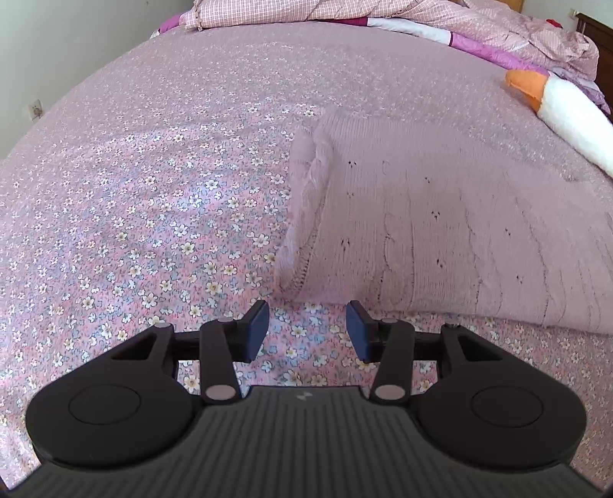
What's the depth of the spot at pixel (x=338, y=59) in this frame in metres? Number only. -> 0.466
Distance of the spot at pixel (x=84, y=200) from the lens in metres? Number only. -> 0.244
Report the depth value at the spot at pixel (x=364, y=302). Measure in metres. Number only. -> 0.187
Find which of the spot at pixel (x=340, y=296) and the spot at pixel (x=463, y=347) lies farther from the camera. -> spot at pixel (x=340, y=296)
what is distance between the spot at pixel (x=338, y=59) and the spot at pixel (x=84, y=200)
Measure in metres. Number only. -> 0.483
